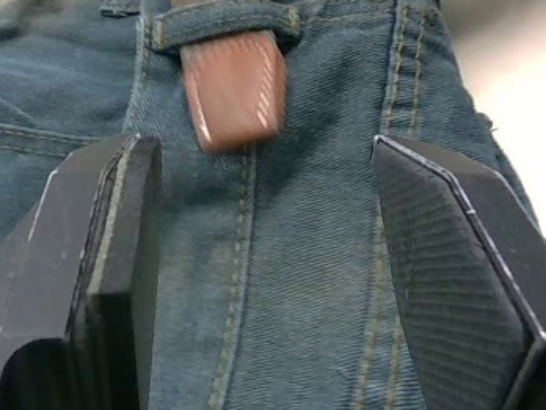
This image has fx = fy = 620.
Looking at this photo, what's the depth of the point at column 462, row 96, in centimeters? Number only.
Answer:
21.3
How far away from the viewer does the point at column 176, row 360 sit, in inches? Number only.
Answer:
7.0
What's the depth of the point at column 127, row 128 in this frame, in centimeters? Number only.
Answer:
23.3
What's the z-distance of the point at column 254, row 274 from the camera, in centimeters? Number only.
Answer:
19.2
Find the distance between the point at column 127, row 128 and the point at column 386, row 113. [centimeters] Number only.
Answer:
9.7
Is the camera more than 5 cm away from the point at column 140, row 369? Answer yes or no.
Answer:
Yes.
